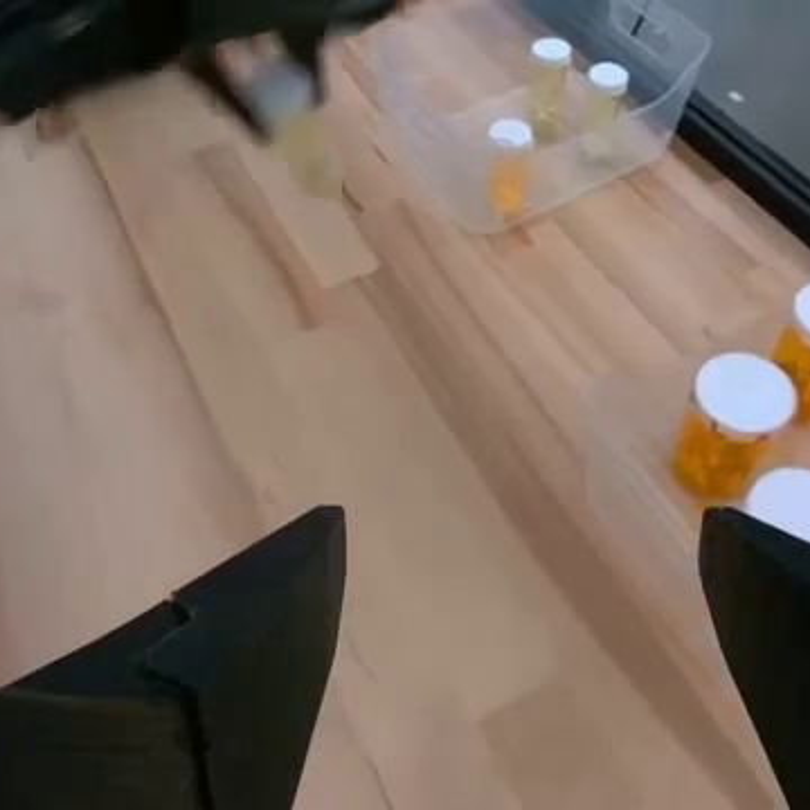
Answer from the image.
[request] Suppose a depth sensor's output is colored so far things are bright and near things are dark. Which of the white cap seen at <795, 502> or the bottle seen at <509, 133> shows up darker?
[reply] the white cap
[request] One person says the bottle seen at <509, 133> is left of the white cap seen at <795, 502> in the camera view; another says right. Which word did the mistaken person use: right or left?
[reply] right
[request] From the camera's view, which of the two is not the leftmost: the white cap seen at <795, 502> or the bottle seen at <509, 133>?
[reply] the white cap
